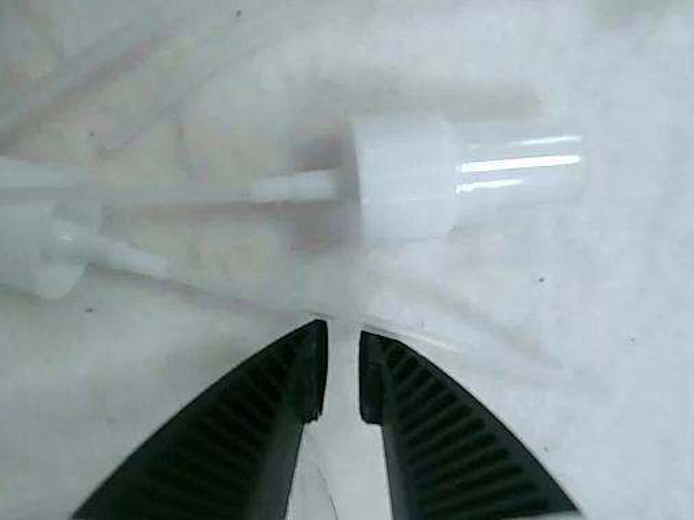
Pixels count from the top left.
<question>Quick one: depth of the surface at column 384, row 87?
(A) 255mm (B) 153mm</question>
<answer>(B) 153mm</answer>
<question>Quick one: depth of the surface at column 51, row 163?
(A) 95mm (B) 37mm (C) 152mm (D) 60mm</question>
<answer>(C) 152mm</answer>
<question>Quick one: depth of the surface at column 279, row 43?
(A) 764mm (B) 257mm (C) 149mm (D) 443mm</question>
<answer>(C) 149mm</answer>
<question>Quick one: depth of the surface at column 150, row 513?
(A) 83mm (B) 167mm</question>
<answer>(A) 83mm</answer>
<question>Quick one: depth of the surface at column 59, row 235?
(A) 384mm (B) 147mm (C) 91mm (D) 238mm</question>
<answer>(B) 147mm</answer>
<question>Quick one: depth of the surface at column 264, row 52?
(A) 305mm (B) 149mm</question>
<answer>(B) 149mm</answer>
